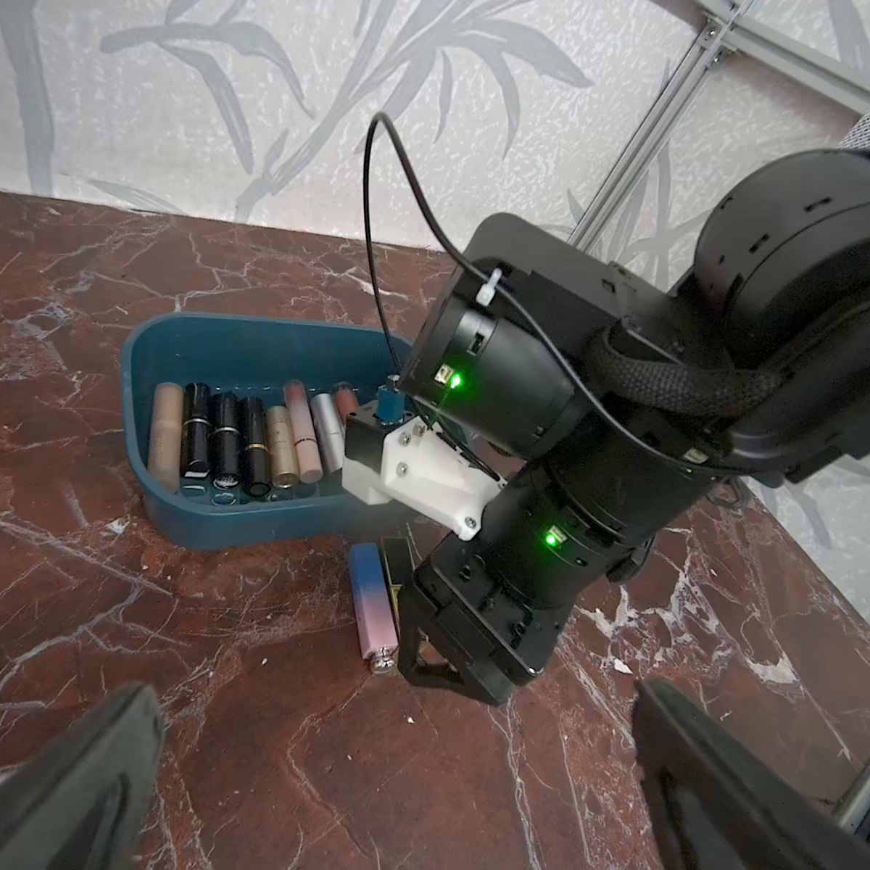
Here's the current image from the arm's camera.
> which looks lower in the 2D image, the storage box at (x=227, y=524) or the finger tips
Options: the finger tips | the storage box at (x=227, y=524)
the finger tips
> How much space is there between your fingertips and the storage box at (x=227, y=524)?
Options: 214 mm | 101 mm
214 mm
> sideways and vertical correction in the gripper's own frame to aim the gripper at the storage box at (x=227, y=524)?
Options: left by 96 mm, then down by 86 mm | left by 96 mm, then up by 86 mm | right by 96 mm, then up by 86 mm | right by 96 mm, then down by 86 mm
left by 96 mm, then down by 86 mm
